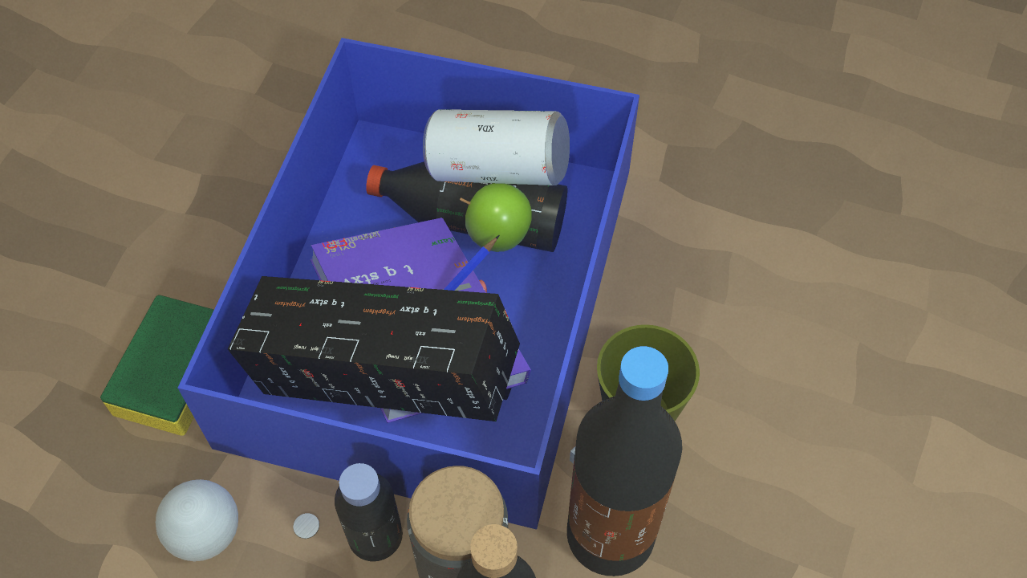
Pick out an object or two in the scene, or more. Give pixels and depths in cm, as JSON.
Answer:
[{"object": "jar", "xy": [451, 518], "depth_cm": 83.3}, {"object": "coin", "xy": [306, 526], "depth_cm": 96.5}]

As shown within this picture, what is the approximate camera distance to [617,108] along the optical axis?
3.563 feet

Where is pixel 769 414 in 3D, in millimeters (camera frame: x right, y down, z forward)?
(234, 114, 1022)

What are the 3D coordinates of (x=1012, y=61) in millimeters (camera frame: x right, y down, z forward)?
(557, -254, 1252)

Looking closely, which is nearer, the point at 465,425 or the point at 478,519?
the point at 478,519

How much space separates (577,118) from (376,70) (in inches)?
8.20

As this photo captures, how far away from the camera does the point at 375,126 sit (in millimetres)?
1201

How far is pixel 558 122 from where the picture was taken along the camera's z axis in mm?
992

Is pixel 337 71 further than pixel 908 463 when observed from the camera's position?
Yes

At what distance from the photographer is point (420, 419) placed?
1.017 meters

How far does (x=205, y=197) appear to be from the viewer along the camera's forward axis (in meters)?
1.154

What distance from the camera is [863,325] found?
107.1cm

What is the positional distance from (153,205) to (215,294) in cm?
13.3

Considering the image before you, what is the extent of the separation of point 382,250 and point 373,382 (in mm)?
185

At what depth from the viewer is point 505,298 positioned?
3.561 ft

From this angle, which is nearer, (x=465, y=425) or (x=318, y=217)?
(x=465, y=425)

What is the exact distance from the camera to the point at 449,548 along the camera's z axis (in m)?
0.821

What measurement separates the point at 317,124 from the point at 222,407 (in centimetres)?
30.9
